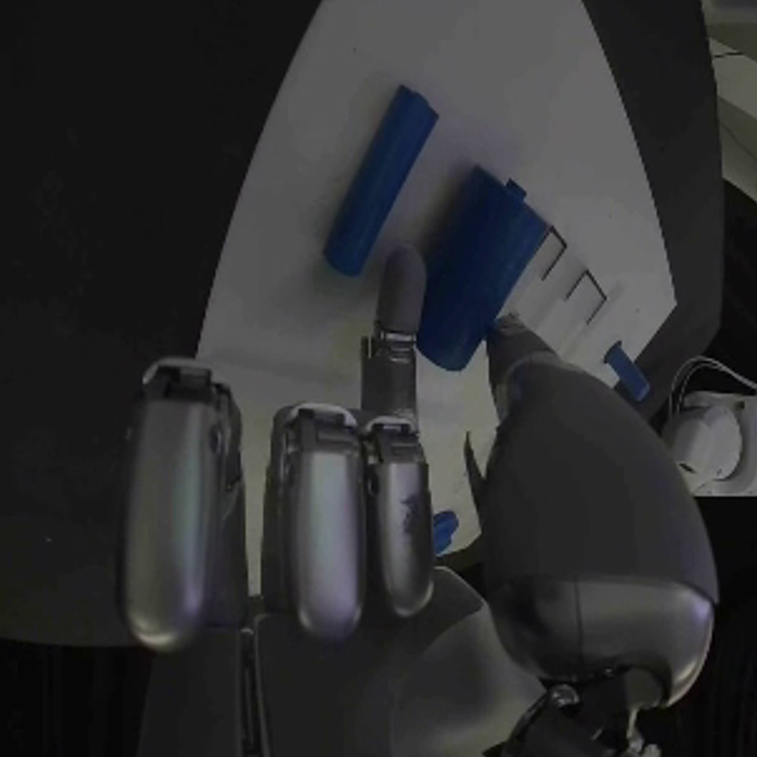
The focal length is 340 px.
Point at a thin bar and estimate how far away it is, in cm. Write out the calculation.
Pixel: (382, 176)
Opposite edges: (355, 171), (398, 193)
Span in pixels = sqrt((398 - 355)^2 + (193 - 171)^2) = 48 px
Physical span: about 1.4 cm
Distance from the camera = focal length * physical span / span in pixels = 340 * 1.4 / 48 = 9.9 cm
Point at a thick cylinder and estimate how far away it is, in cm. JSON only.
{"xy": [477, 251], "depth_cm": 11.3}
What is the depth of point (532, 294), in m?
0.163
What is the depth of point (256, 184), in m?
0.089
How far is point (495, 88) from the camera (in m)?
0.102
